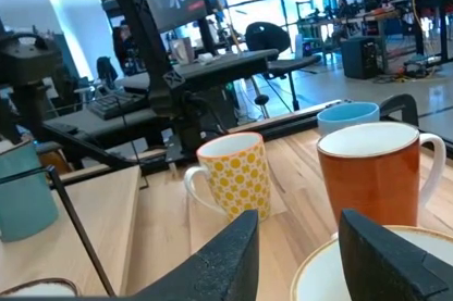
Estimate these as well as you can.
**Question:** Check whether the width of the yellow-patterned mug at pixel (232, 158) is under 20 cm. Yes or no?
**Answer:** Yes

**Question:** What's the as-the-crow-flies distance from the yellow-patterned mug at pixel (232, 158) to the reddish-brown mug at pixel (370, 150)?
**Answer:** The vector from the yellow-patterned mug at pixel (232, 158) to the reddish-brown mug at pixel (370, 150) has a length of 17.0 cm.

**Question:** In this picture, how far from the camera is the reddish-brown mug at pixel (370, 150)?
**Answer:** From the lens, the reddish-brown mug at pixel (370, 150) is about 31.1 cm away.

